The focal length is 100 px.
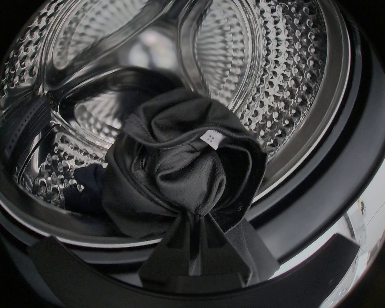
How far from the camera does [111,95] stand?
0.153 m

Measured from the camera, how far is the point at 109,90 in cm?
14.2

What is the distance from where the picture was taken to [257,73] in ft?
0.656

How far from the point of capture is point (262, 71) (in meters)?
0.186

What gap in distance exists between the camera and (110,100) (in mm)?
159

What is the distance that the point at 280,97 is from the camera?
0.586 ft

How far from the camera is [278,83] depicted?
0.169 m

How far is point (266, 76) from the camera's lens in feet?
0.602
